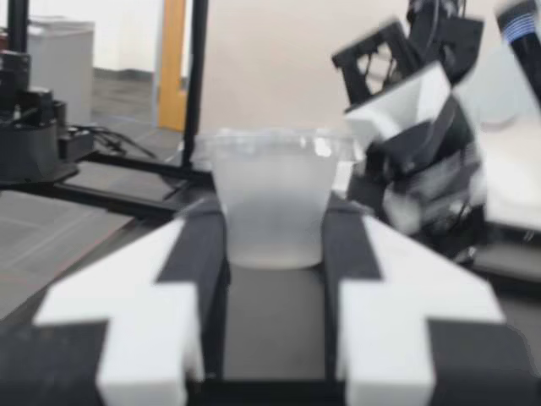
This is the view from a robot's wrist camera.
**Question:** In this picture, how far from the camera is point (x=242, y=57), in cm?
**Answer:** Depth: 89.6 centimetres.

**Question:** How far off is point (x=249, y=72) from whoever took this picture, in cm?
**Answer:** 90.2 centimetres or so.

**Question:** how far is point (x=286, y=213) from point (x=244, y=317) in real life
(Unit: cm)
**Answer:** About 40.5 centimetres.

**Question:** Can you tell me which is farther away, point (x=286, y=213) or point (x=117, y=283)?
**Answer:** I think point (x=286, y=213).

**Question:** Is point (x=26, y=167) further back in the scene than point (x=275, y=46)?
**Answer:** nope

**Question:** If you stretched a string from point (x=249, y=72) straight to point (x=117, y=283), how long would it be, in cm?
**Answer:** Approximately 86.2 centimetres.

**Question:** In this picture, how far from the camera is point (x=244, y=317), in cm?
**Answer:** About 49.6 centimetres.

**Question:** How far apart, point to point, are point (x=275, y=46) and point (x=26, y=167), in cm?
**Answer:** Around 43.3 centimetres, point to point.

